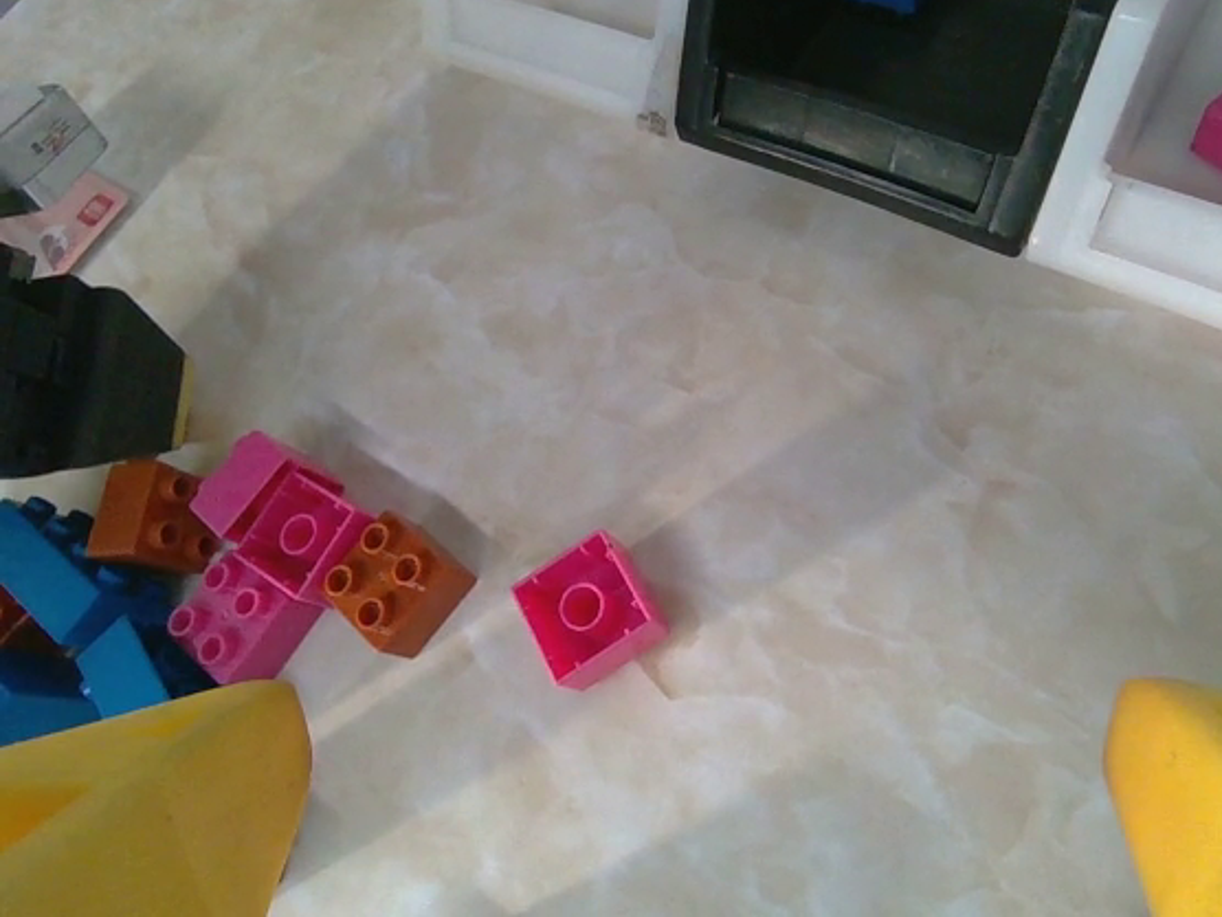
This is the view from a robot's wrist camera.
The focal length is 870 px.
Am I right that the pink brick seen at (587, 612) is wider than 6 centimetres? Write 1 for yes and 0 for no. 0
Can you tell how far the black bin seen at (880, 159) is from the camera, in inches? 10.1 inches
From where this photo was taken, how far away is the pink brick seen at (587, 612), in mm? 242 millimetres
